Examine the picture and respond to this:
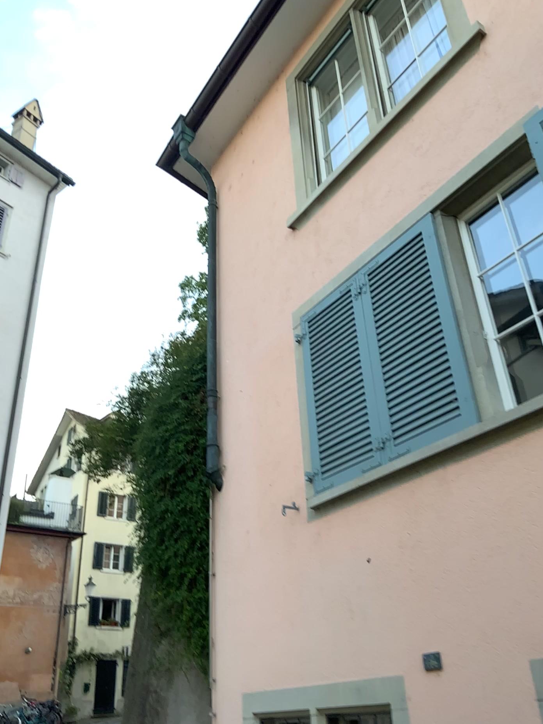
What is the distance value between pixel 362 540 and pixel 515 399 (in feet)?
4.10

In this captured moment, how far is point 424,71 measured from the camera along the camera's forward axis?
4.27 meters

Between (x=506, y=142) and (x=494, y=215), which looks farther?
(x=494, y=215)

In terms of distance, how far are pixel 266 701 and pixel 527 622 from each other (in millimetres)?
2072

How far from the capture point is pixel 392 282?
13.4ft

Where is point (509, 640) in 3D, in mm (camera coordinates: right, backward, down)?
(1063, -2787, 1243)

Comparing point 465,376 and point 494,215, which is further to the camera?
point 494,215

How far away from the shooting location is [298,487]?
4.40 metres

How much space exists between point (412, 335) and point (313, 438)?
1.08 m

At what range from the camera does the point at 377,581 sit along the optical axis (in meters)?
3.54

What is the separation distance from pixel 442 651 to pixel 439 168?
2.80 m

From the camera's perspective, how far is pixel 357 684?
3480 mm

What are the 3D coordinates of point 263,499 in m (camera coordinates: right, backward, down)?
(-0.06, -4.77, 1.05)

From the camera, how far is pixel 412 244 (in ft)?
13.0

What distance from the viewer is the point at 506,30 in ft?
12.2

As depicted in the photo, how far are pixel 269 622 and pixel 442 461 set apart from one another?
184 centimetres

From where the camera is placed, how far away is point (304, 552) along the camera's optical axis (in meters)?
4.17

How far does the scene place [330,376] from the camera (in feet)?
14.4

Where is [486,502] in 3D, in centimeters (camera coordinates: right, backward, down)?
(105, -307, 69)

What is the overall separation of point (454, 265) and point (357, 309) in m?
0.80
